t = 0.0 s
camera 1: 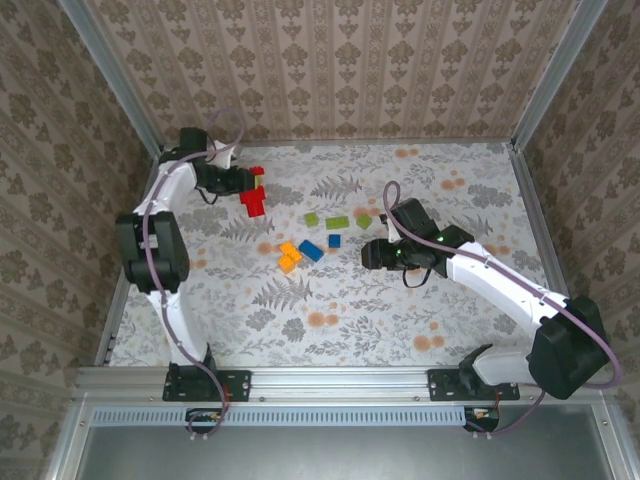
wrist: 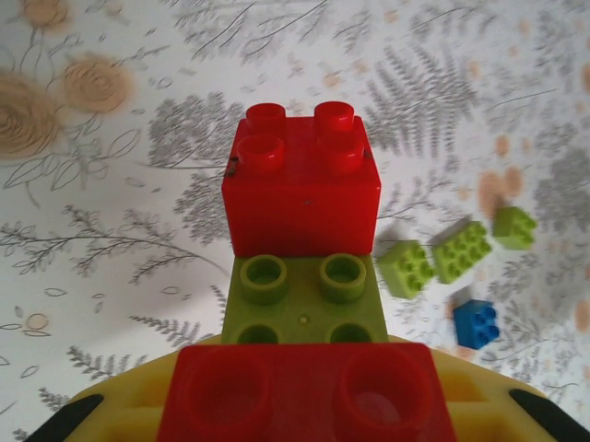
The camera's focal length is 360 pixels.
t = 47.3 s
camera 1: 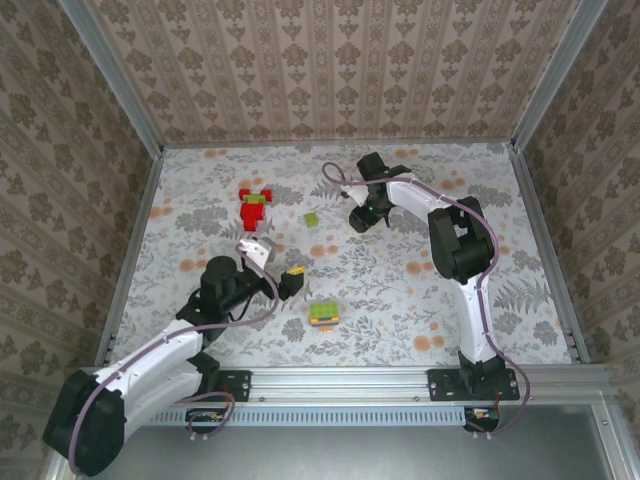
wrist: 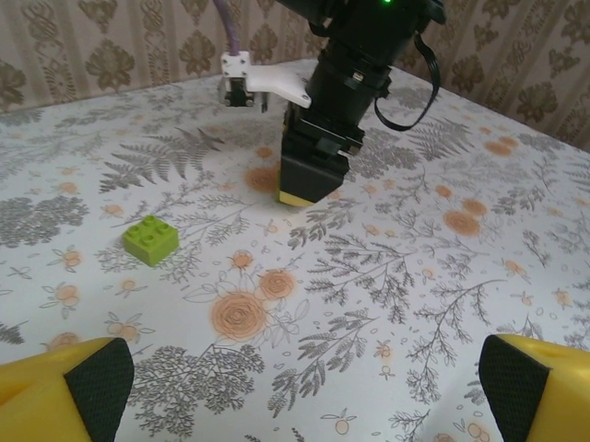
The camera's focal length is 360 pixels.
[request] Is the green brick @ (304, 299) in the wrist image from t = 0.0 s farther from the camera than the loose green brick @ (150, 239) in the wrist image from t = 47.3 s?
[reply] no
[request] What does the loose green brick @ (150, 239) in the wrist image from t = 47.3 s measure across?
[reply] about 3.8 cm
